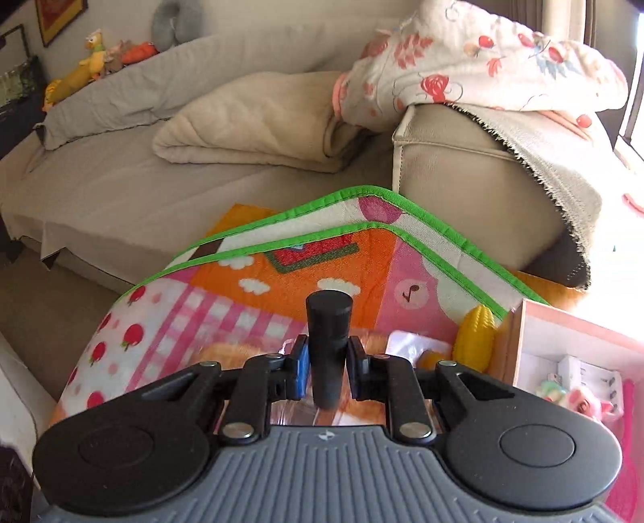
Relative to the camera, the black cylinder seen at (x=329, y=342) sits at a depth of 4 in.
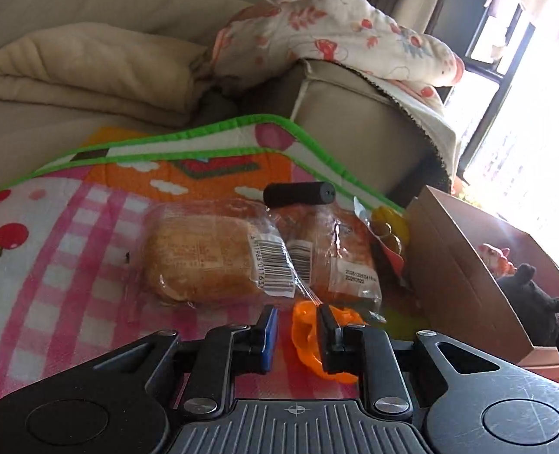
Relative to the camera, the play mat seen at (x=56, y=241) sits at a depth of 6 in.
